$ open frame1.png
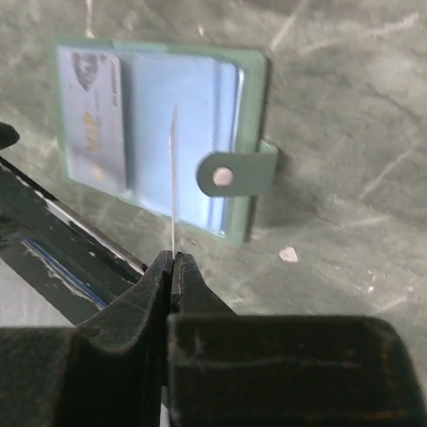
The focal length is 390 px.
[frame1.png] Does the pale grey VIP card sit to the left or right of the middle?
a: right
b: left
b

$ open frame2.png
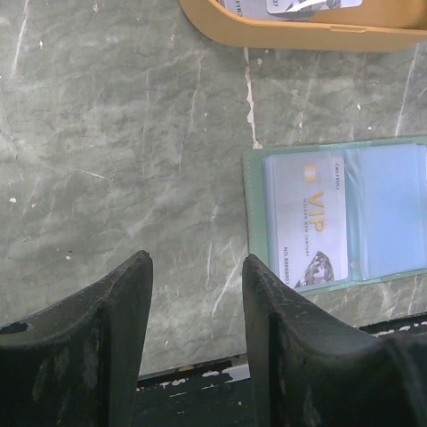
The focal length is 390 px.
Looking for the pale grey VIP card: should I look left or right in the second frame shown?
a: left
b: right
b

